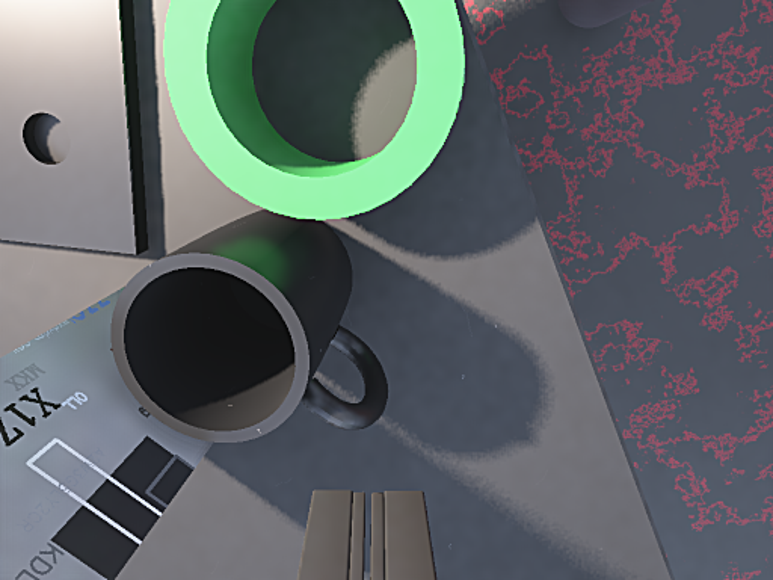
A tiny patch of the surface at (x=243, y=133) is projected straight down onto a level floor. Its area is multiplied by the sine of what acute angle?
roughly 0°
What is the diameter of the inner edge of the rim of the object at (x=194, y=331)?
roughly 2.4 inches
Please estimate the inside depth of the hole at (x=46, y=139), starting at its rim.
roughly 0.3 inches
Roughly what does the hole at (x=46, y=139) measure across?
roughly 0.9 inches
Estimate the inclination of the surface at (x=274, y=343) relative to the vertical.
roughly 3°
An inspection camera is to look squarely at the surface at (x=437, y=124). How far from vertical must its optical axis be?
roughly 0°
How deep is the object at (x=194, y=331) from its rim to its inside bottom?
roughly 3.5 inches
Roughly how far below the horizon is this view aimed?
roughly 70°
